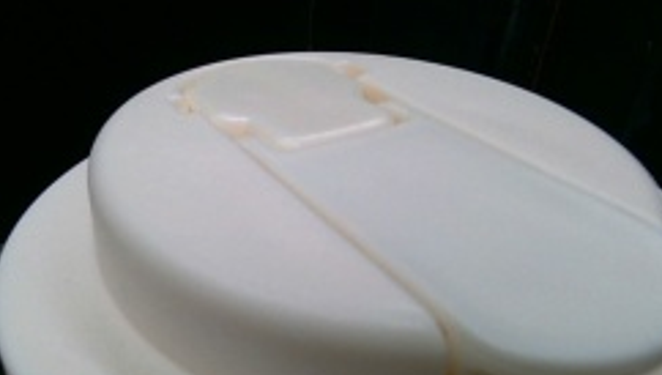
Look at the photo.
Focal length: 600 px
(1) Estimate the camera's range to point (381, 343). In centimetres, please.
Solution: 5.2 cm
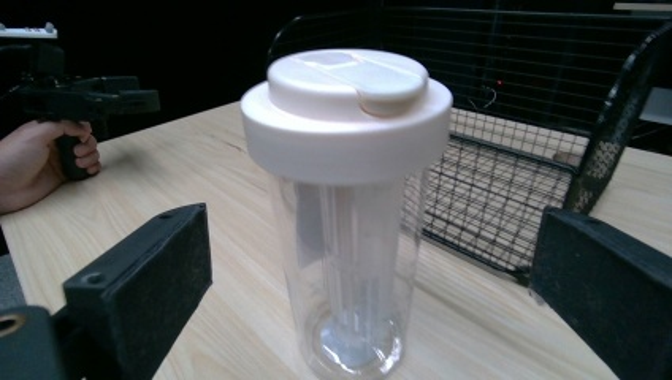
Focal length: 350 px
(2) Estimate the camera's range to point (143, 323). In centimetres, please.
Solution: 6.5 cm
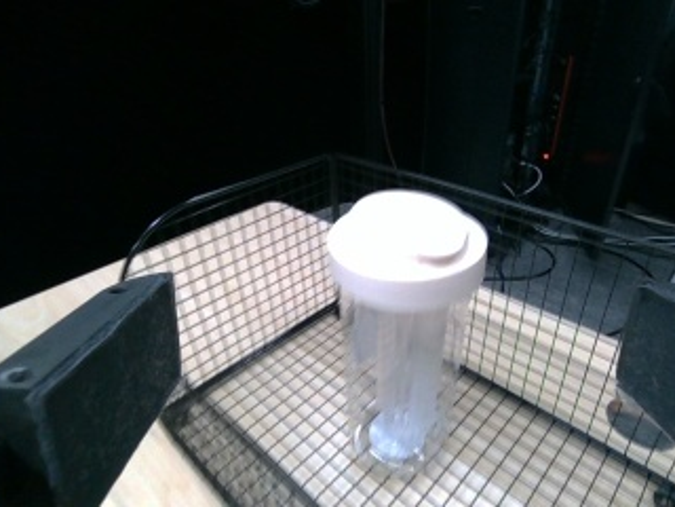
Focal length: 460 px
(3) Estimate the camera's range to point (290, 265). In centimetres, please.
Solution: 56.6 cm
